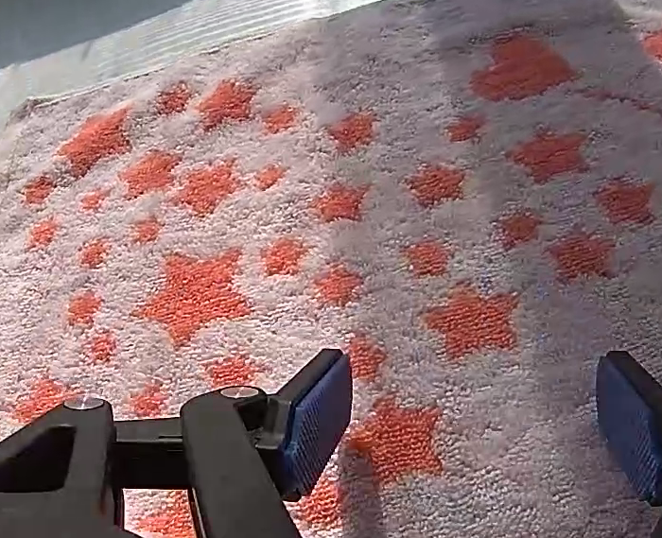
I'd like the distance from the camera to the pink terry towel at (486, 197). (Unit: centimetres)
It's about 21.7 cm away.
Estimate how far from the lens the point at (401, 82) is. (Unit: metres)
0.260 m, roughly.
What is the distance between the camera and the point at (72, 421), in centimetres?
Approximately 10.0 cm.
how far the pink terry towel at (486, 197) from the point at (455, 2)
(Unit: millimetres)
Roughly 119 mm in a straight line.
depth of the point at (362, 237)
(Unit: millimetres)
Maybe 217 mm.
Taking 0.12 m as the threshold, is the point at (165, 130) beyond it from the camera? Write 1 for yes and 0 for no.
1
